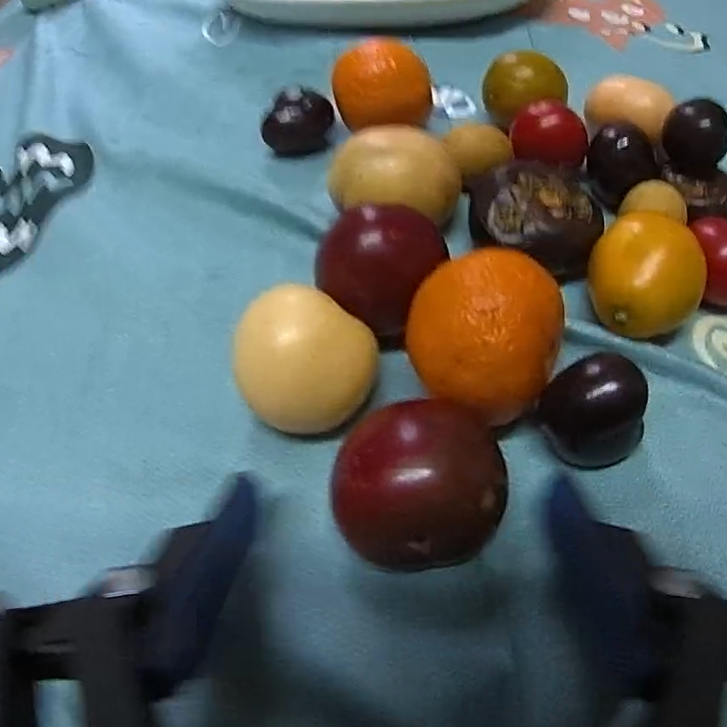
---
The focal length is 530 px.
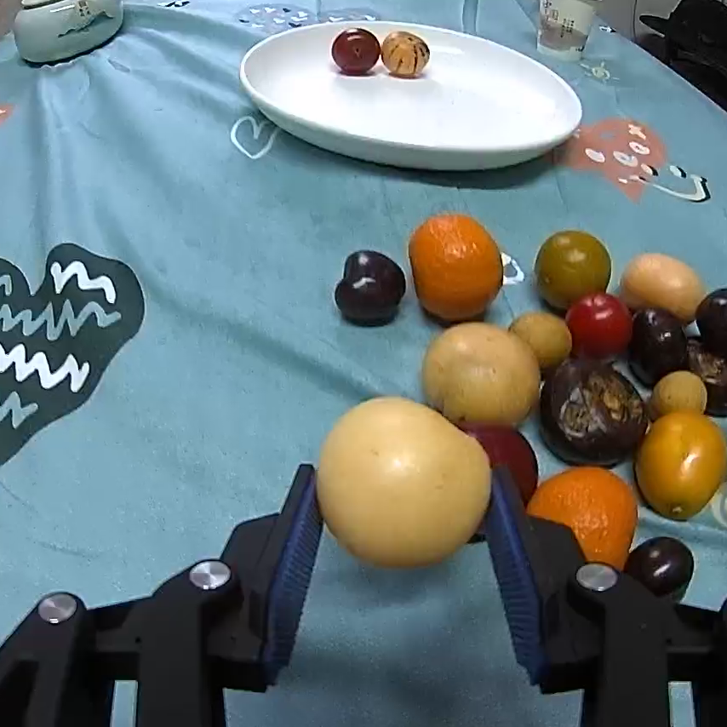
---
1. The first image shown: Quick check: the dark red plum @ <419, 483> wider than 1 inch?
Yes
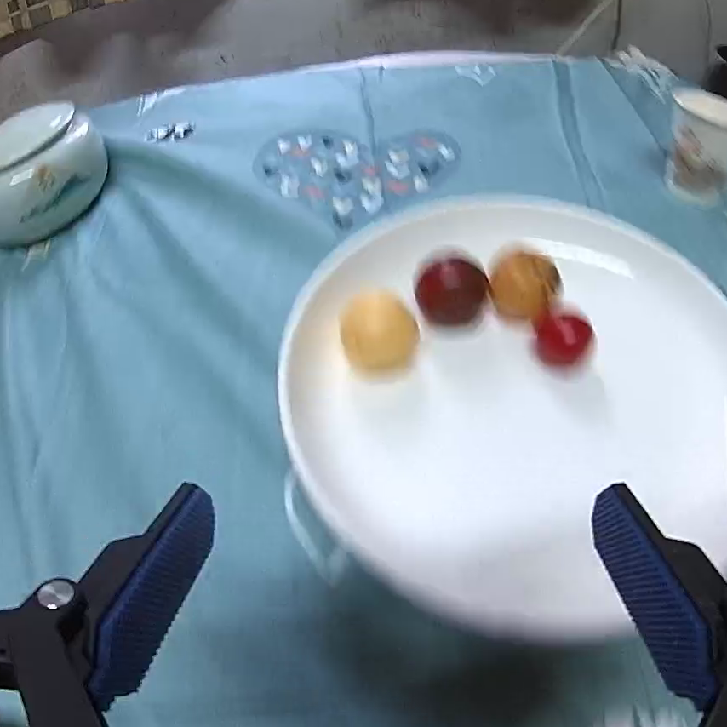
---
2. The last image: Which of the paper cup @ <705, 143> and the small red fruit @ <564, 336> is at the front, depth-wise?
The small red fruit is closest.
